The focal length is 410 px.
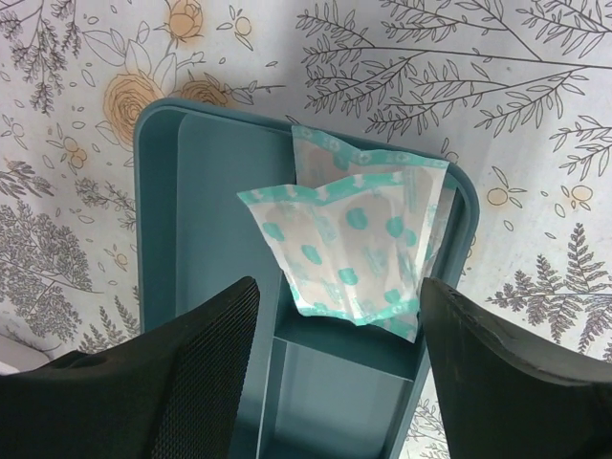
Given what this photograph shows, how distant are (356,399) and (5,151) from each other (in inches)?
10.21

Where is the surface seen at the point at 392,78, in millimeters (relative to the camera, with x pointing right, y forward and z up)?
(37, 175, 64)

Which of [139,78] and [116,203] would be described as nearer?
[139,78]

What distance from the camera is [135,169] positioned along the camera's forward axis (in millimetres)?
202

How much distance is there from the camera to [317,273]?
0.171 m

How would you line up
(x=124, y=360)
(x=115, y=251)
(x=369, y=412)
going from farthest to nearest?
(x=115, y=251) > (x=369, y=412) > (x=124, y=360)

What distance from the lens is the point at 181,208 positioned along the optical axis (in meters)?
0.235

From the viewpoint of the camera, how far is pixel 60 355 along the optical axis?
0.321 m

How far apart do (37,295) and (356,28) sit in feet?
0.917

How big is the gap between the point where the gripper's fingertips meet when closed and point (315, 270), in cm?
2.3

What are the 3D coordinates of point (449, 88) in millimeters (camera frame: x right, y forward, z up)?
(60, 168, 59)

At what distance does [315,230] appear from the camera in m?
0.158

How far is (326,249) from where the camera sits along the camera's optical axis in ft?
0.529

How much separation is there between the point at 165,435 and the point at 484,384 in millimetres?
61

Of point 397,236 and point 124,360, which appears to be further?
point 397,236

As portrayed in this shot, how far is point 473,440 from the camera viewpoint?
8.7 centimetres

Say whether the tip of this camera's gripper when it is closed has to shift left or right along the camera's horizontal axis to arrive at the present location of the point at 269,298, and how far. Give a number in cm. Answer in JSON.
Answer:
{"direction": "left", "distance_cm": 3.3}

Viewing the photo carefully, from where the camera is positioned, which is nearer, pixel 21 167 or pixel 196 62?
pixel 196 62

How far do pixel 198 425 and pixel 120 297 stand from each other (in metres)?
0.211

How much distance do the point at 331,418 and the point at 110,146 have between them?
0.205 metres

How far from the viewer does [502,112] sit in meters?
0.164

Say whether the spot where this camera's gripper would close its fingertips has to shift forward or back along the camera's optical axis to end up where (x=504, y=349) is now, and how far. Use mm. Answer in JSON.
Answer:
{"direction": "back", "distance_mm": 70}

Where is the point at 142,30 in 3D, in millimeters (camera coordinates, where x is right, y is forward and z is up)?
(-78, 206, 96)

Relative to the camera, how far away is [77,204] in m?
0.261

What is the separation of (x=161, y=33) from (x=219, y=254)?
0.115m

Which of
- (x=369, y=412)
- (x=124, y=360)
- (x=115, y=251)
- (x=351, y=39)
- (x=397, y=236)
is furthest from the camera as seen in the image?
(x=115, y=251)

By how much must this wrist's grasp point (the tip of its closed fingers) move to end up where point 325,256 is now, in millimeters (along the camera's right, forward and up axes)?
(-4, 15, 9)
